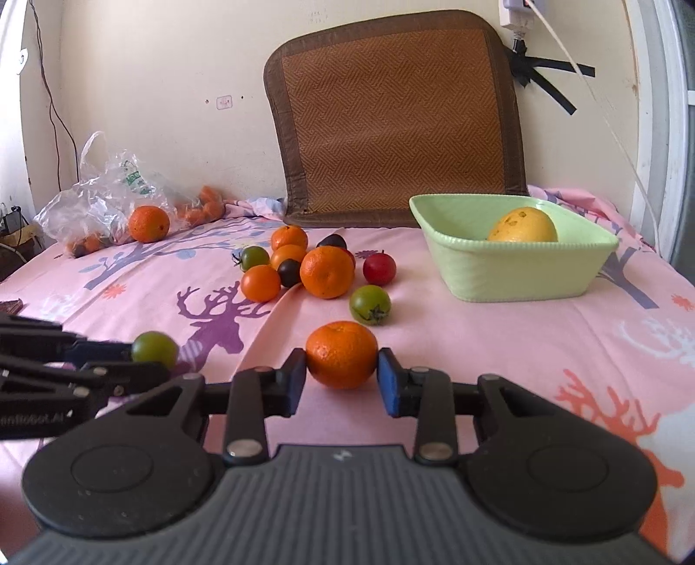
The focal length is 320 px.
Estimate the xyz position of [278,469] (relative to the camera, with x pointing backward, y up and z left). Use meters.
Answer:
(-0.050, -0.034, 0.011)

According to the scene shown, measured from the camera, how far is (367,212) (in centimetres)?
46.2

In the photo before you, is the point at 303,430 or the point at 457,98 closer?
the point at 303,430

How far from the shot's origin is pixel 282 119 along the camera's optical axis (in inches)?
19.51

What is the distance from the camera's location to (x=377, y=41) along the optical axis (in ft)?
1.299

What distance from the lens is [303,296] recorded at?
262 mm

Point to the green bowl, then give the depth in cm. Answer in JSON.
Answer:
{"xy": [521, 277], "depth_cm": 21.1}

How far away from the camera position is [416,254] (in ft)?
1.081

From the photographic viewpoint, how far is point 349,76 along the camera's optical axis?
0.434 meters

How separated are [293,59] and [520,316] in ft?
1.612

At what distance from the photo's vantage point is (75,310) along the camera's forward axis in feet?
0.884

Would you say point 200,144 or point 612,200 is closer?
point 612,200

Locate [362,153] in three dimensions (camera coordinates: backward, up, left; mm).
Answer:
(-484, 197, -36)

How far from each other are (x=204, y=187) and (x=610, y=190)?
29.76 inches

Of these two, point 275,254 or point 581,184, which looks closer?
point 275,254

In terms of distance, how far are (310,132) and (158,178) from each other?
0.301 metres

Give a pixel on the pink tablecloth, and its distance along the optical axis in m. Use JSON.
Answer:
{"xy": [500, 348], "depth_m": 0.185}

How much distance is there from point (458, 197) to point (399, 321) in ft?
0.658

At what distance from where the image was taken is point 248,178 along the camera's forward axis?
0.570 m

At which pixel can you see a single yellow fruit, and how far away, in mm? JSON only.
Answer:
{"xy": [524, 225], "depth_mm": 220}
